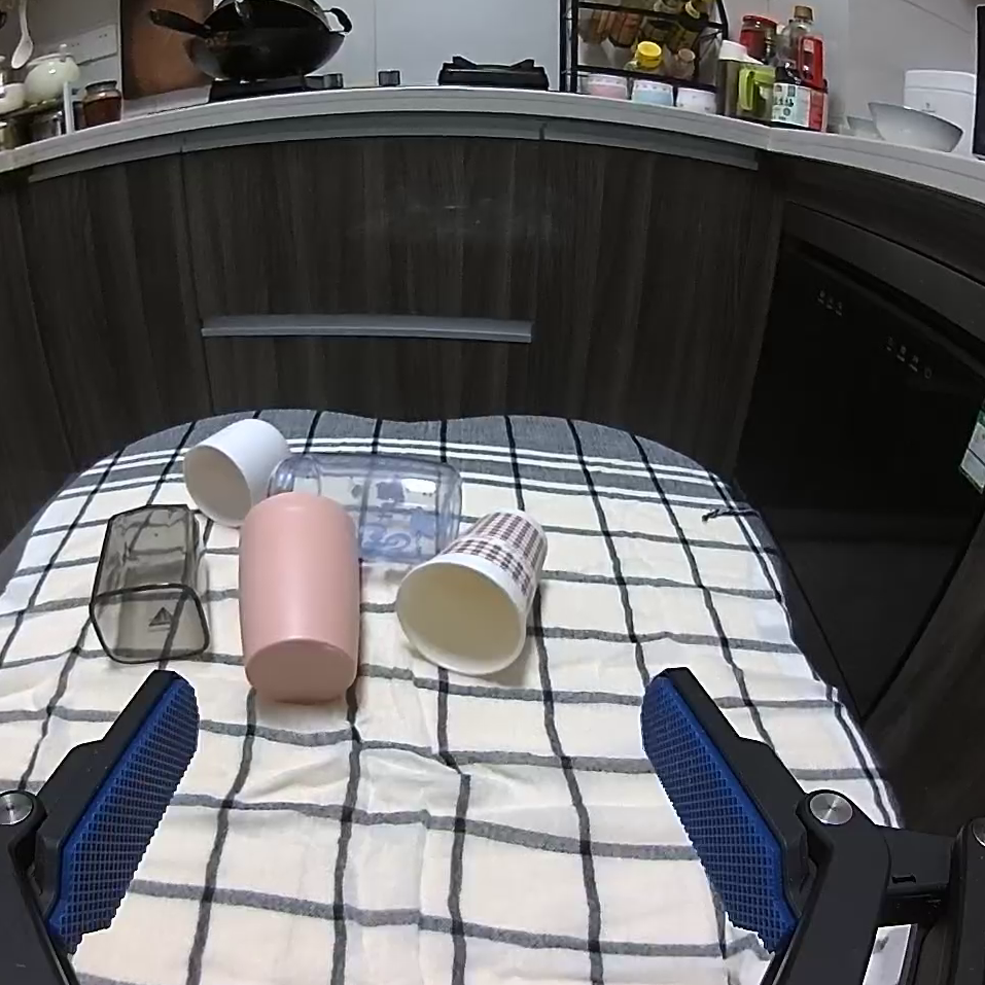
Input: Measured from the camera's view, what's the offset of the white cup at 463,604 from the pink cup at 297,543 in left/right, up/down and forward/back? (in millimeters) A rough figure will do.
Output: 90 to the right / 31 down / 13 back
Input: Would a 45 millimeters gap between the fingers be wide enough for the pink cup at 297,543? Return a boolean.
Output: False
